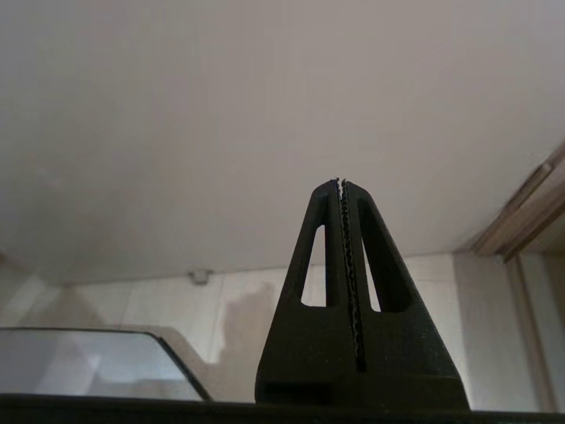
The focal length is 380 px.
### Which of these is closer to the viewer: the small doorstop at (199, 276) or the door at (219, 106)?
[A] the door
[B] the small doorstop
A

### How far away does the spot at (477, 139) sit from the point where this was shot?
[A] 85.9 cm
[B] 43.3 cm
B

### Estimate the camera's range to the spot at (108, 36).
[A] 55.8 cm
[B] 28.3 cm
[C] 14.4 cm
B

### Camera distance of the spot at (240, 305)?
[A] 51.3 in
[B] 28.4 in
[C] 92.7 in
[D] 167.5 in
B

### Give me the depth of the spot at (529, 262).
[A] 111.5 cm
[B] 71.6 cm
B

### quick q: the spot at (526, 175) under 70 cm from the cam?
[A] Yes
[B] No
A

